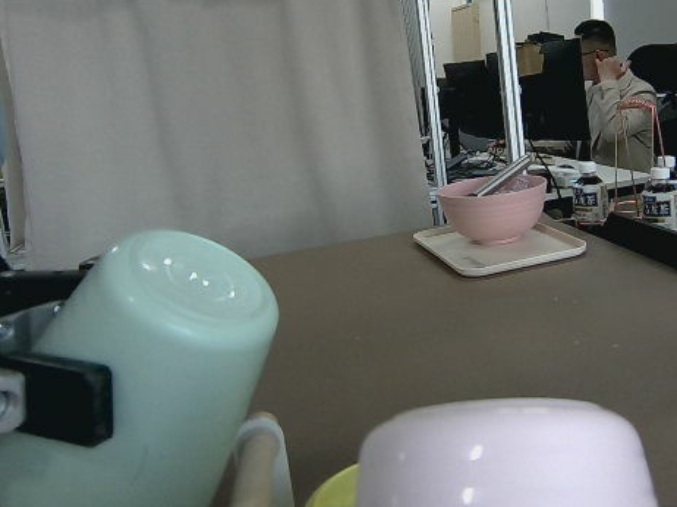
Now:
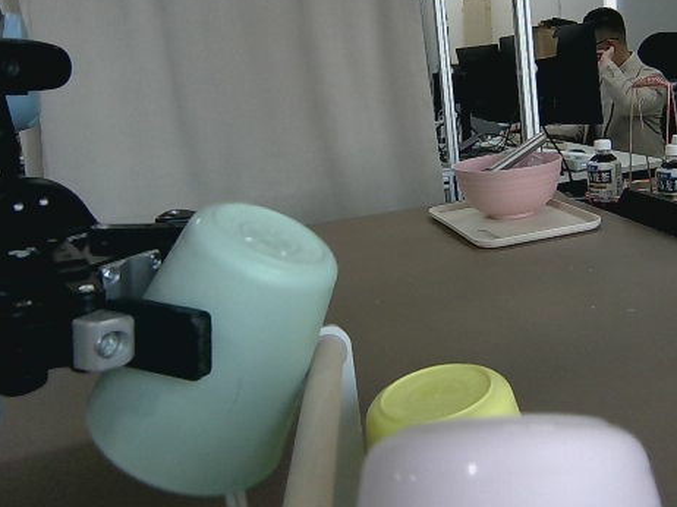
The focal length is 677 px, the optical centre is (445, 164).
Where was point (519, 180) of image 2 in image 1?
[504, 206]
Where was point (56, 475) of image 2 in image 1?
out of view
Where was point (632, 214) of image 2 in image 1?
[618, 239]
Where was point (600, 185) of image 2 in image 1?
[585, 208]
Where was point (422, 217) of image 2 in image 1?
[407, 243]
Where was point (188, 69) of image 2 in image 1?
[170, 92]
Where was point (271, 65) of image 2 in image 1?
[255, 86]
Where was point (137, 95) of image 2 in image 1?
[118, 120]
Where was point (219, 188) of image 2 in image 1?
[203, 212]
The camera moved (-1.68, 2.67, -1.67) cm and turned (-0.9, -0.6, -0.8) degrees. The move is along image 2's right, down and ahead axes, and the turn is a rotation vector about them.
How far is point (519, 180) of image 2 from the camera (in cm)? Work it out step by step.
In image 1: (504, 206)
Lens distortion: small
Without the rotation = (504, 206) rotated by (0.9, 0.6, 0.8) degrees = (511, 196)
Shift in y = 196 − 180 = 16 px
Pixels from centre = 196 − 164 = 32 px
Depth = (focal length × move down − pixels from centre × move ahead) ÷ shift = (677 × 2.67 − 32 × (-1.67)) ÷ 16 = (1807.59 − (-53.44)) ÷ 16 = 1861.03 ÷ 16 = 116.3 cm
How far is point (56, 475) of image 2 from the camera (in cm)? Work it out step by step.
In image 1: out of view, so can't triangulate
Depth ≈ 52.8 cm
